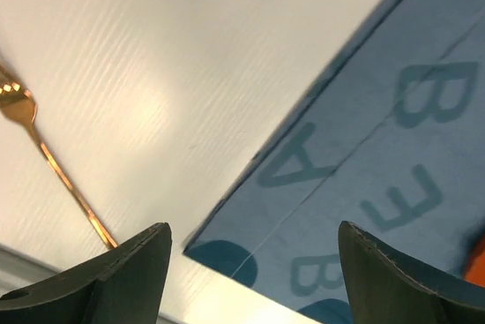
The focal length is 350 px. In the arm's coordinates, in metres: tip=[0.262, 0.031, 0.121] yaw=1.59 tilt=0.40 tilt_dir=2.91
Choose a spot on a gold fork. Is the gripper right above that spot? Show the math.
Gold fork: pixel (14, 101)
Spot straight below the gripper: (239, 142)
Error right in the picture ≈ -0.143 m
Error up in the picture ≈ 0.036 m
Picture right, in the arm's axes = (cos(yaw), sin(yaw)) = (cos(1.59), sin(1.59)) = (-0.019, 1.000)
Picture up, in the arm's axes = (-sin(yaw), cos(yaw)) = (-1.000, -0.019)
Move = error right × picture right + error up × picture up = -0.143 × (-0.019, 1.000) + 0.036 × (-1.000, -0.019) = (-0.033, -0.144) m
Target = tip + move = (0.262, 0.031) + (-0.033, -0.144) = (0.229, -0.113) m
Length of the move = √((-0.033)² + (-0.144)²) = 0.148 m
Lined up (within 0.02 m)? 0.148 ≥ 0.02, so no
